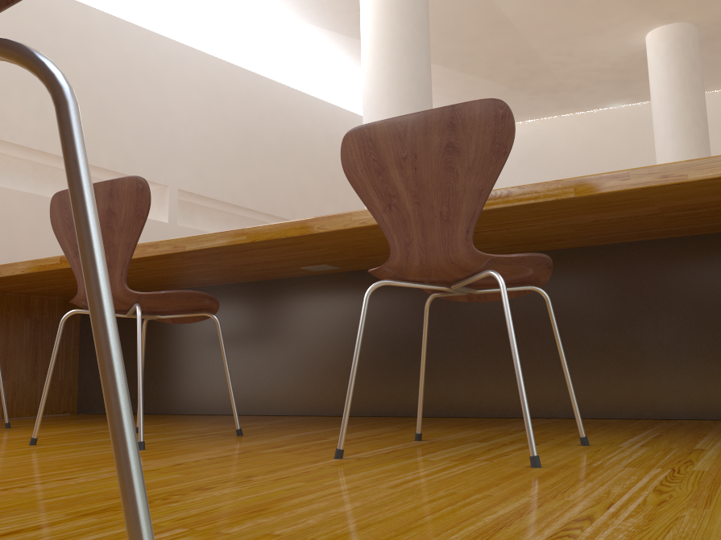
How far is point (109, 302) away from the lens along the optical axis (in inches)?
14.4

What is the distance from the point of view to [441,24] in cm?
601

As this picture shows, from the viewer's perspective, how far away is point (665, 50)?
5.94m

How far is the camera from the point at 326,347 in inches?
111

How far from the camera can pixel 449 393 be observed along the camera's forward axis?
2.53 m

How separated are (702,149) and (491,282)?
5.03 m

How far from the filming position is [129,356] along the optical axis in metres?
3.38

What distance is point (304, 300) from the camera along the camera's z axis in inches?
114

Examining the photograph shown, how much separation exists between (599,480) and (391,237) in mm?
629

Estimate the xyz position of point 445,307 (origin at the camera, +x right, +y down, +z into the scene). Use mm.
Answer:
(309, 134, 2574)

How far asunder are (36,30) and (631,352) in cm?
375

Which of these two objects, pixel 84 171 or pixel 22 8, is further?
pixel 22 8

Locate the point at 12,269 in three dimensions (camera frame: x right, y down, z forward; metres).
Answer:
(-1.30, 0.00, 2.71)

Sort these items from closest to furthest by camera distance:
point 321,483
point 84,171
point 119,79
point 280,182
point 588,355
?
point 84,171 → point 321,483 → point 588,355 → point 119,79 → point 280,182

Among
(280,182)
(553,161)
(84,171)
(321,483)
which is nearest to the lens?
(84,171)

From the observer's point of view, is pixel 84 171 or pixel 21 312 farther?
pixel 21 312

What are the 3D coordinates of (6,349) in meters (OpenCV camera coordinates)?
(-1.58, 0.36, 3.24)

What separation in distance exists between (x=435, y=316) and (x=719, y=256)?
3.15ft

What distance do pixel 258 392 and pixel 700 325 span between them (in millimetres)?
1706

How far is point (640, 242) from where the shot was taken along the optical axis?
225cm

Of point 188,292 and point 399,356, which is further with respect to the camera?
point 399,356

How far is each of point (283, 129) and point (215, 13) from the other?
1088 millimetres

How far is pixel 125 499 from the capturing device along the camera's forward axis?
13.8 inches
